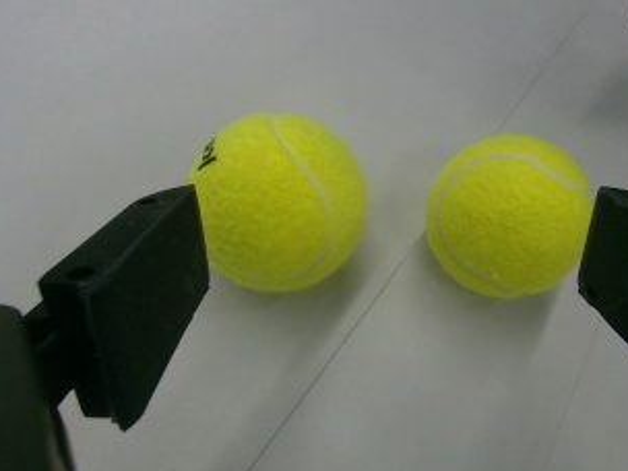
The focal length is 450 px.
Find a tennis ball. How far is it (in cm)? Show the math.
Location: (275, 176)
Edge pixels: (262, 114), (302, 287)
Span in pixels = √((302 − 262)² + (287 − 114)²) = 178 px
Physical span ≈ 6.1 cm
Distance = focal length × physical span / span in pixels = 450 × 6.1 / 178 = 15.4 cm
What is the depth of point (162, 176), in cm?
20.4
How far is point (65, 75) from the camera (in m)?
0.223
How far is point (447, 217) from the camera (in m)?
0.170
